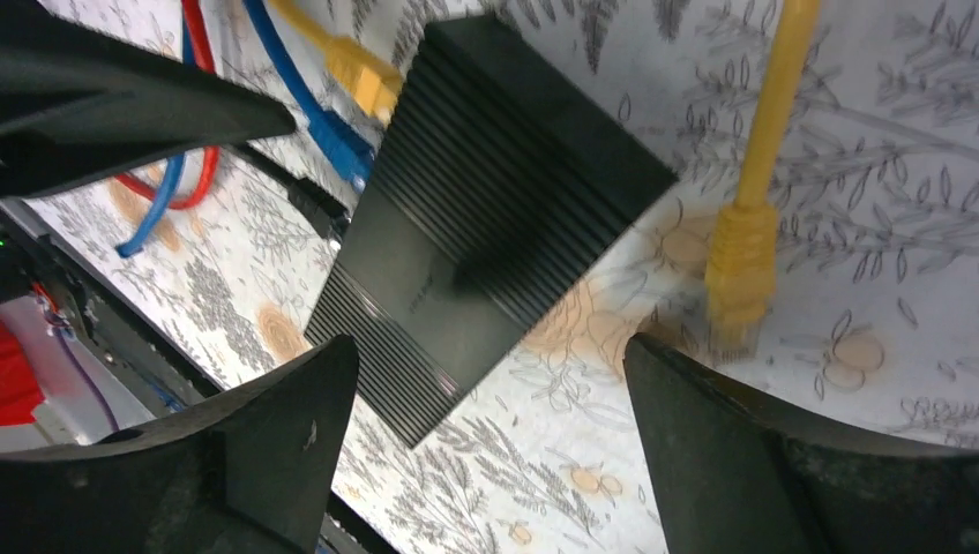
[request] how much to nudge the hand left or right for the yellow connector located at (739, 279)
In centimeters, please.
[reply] 5.7 cm to the right
